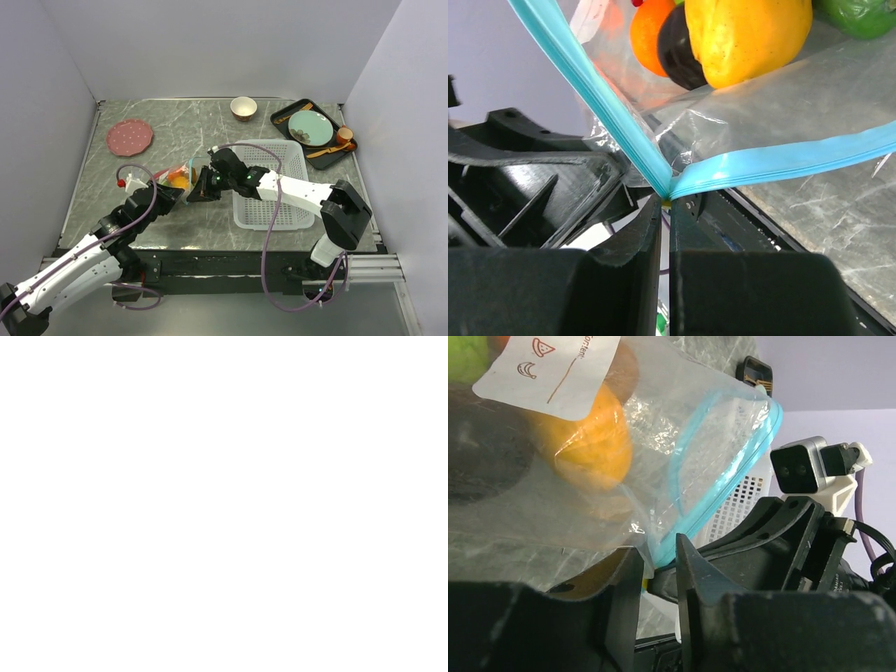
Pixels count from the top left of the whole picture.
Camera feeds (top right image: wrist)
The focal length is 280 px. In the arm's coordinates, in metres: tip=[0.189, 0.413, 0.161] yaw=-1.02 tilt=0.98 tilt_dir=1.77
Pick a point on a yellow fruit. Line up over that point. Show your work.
Yellow fruit: at (749, 34)
Spot straight below the gripper: (821, 131)
Gap right in the picture ≈ -0.021 m
Gap up in the picture ≈ 0.074 m
Picture right, in the arm's axes = (cos(yaw), sin(yaw)) = (cos(-1.02), sin(-1.02)) = (0.523, -0.852)
Picture up, in the arm's axes = (-sin(yaw), cos(yaw)) = (0.852, 0.523)
Move = gap right × picture right + gap up × picture up = -0.021 × (0.523, -0.852) + 0.074 × (0.852, 0.523) = (0.052, 0.057) m
Goal = tip + move = (0.189, 0.413) + (0.052, 0.057) = (0.241, 0.470) m
Distance to move = √(0.052² + 0.057²) = 0.077 m
Already lined up (within 0.02 m)? 0.077 ≥ 0.02, so no
